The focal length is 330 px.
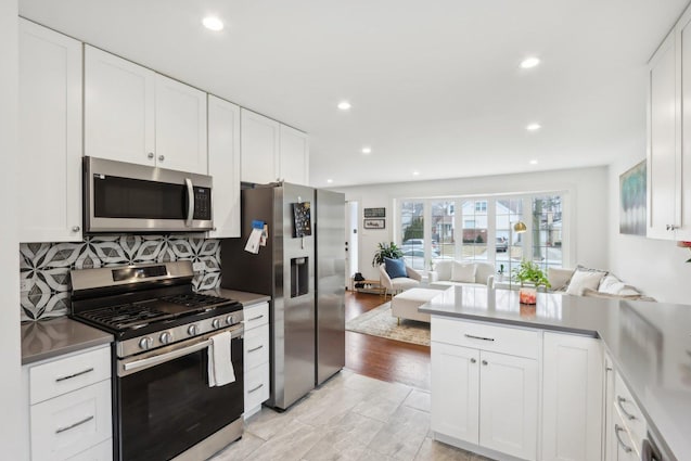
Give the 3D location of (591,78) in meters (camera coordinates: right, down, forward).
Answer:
(1.62, -1.00, 2.15)

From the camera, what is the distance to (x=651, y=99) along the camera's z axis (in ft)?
6.10

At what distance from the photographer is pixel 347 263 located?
795 centimetres

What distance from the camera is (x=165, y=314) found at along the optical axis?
1863mm

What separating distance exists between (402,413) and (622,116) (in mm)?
3128

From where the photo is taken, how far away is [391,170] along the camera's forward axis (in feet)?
18.6

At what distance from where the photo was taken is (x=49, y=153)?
1622 mm

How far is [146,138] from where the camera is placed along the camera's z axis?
2029 mm

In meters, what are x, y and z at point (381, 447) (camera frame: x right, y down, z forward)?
(0.23, 1.41, 2.12)

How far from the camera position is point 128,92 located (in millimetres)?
1933

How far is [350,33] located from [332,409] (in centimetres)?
258

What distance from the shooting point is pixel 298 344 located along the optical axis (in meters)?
2.67

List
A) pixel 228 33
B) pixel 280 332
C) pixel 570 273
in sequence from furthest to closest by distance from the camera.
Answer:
pixel 570 273 > pixel 280 332 > pixel 228 33

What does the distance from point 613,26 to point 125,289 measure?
3.12m

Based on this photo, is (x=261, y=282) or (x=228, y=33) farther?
(x=261, y=282)

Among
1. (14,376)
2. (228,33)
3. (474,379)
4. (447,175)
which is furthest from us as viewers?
(447,175)

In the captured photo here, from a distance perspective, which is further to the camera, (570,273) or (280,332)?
(570,273)

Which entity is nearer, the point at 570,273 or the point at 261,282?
the point at 261,282

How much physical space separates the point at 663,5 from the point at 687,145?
63cm

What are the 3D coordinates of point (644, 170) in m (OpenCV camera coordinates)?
(2.93, -0.58, 3.19)

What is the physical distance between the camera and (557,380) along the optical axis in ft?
5.74

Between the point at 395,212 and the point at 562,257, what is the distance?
3.25 m

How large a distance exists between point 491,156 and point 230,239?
3.61 meters
